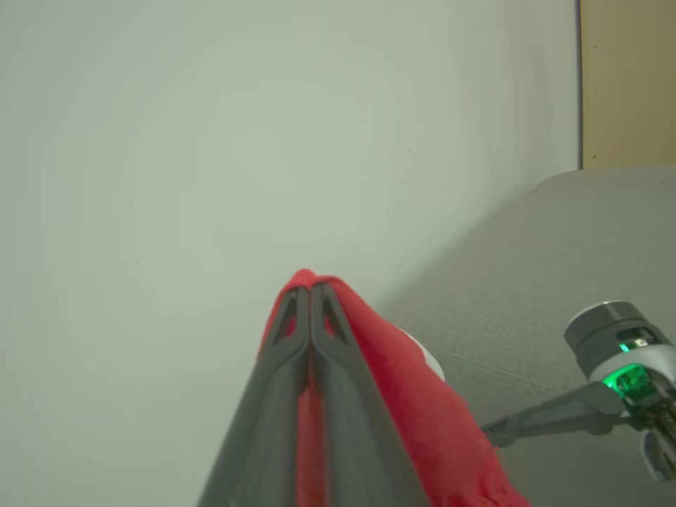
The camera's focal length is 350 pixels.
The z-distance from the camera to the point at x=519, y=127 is 1.210 m.
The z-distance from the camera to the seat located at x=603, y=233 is 0.712 m.
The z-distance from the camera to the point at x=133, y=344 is 0.485 m.
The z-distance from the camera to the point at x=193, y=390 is 0.559 m.
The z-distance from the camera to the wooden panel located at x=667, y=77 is 1.302 m.
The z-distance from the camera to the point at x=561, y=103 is 1.423 m.
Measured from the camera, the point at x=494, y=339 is 0.540 m away.
